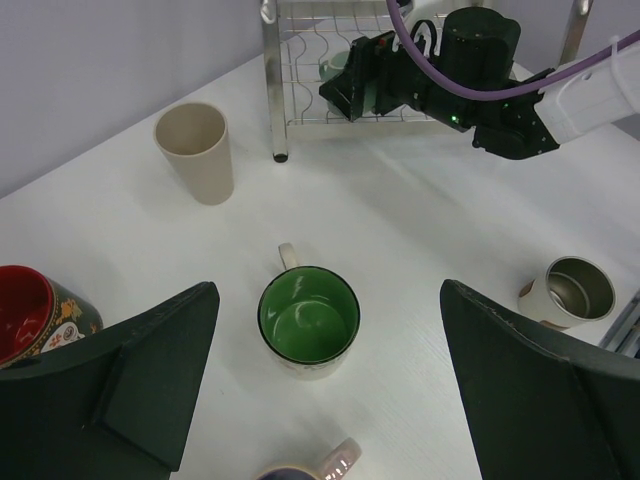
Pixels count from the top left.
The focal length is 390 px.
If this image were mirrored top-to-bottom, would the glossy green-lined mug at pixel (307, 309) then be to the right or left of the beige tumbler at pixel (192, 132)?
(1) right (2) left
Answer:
1
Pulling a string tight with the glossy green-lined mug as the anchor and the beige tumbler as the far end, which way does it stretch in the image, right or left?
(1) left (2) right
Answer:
1
